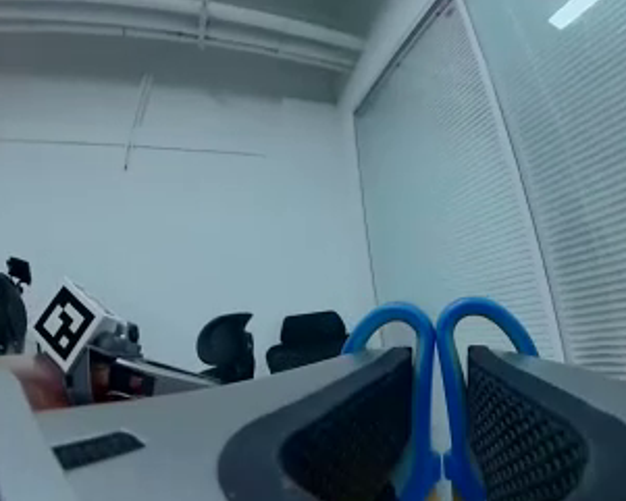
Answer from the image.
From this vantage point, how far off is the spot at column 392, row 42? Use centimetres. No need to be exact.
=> approximately 140 centimetres
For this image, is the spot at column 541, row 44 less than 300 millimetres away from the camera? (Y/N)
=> N
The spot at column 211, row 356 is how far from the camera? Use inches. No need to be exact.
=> approximately 45 inches
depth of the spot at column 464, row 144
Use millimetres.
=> approximately 981 millimetres
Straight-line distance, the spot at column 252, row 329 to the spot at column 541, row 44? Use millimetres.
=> approximately 1827 millimetres
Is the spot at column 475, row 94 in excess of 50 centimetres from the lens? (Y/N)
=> Y
